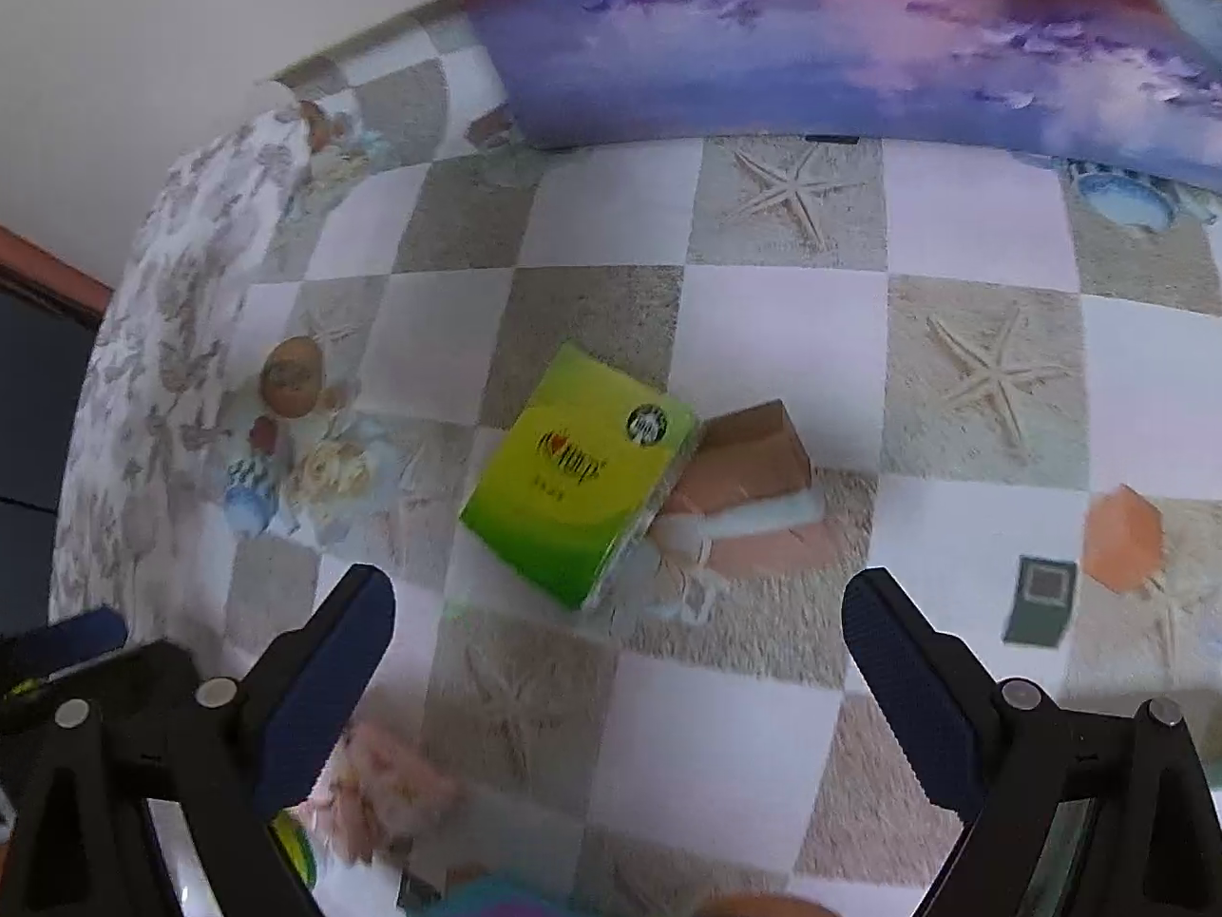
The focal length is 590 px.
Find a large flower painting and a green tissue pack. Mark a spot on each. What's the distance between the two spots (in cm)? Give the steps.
Large flower painting: at (947, 6), depth ~ 12.3 cm
Green tissue pack: at (589, 461), depth ~ 15.7 cm
Gap across the image ~ 17.1 cm
Depth gap = 15.7 - 12.3 = 3.4 cm
Distance = sqrt(gap across the image**2 + depth gap**2) = sqrt(17.1**2 + 3.4**2) = 17.4 cm
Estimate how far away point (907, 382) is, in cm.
15.3
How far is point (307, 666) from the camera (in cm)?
7.4
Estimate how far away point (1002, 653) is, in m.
0.123
